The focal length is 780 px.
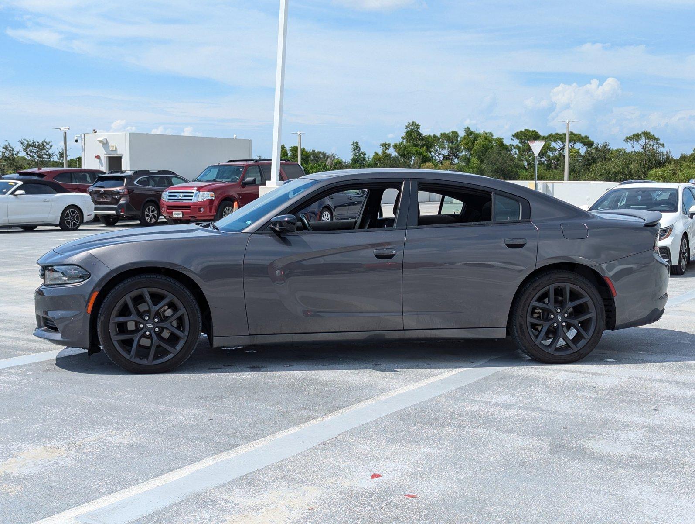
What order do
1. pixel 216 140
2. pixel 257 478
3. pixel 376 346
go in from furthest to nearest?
1. pixel 216 140
2. pixel 376 346
3. pixel 257 478

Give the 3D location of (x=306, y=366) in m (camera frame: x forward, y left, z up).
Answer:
(6.28, 0.33, -0.84)

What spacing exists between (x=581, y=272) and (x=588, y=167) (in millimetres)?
61438

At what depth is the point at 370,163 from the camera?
5425 cm

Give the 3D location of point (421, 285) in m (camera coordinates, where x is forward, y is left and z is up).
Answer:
(6.13, -0.58, -0.18)

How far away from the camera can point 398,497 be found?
3688 millimetres

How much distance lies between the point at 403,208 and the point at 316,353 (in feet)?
4.92

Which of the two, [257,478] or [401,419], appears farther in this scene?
[401,419]

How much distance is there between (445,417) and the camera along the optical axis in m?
4.93

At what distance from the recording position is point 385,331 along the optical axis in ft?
20.1

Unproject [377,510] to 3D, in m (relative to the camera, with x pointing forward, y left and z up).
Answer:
(3.54, -0.14, -1.13)

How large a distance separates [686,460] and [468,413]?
133 centimetres

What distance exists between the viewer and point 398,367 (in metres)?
6.25

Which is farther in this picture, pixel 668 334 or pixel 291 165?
pixel 291 165

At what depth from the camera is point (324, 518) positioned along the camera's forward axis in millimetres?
3457

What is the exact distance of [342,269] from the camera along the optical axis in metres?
6.03

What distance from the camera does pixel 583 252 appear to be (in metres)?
6.33

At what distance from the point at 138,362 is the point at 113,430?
4.34 feet

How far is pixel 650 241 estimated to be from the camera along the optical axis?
6.57 metres

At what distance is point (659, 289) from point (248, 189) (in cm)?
1767

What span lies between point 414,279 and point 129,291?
2184mm

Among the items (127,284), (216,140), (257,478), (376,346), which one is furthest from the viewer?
(216,140)

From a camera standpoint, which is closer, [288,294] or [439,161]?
[288,294]
